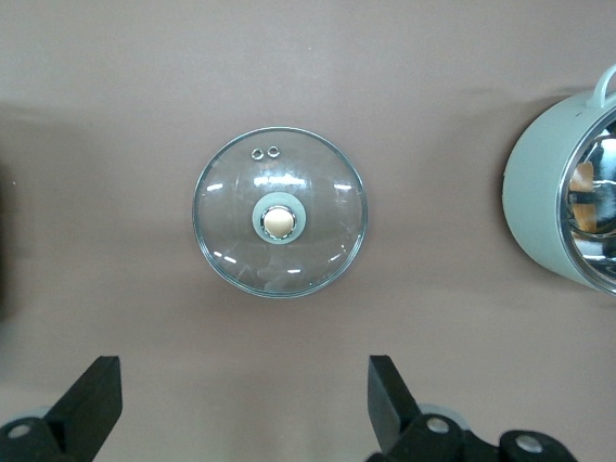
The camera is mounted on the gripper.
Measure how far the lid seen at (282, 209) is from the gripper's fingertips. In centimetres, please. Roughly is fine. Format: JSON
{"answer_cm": 37}
